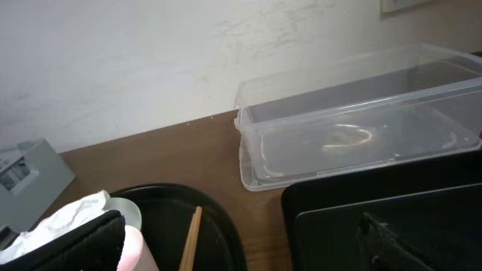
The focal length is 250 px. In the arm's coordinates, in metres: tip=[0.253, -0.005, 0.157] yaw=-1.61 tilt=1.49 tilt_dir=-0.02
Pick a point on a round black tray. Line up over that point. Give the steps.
Round black tray: at (166, 202)
Where the gripper would land: below the image
Offset right in the image ≈ -0.156 m
Offset up in the image ≈ 0.210 m
Image right, in the arm's axes = (cos(yaw), sin(yaw)) = (cos(-1.61), sin(-1.61)) = (-0.039, -0.999)
Image up, in the arm's axes = (-sin(yaw), cos(yaw)) = (0.999, -0.039)
Move = offset right * image right + offset up * image up = -0.156 * (-0.039, -0.999) + 0.210 * (0.999, -0.039) = (0.216, 0.148) m
Target = tip + move = (0.253, -0.005) + (0.216, 0.148) = (0.469, 0.143) m
Distance to move = sqrt(0.216^2 + 0.148^2) = 0.262 m
Lined up before moving (within 0.02 m)? 0.262 >= 0.02, so no
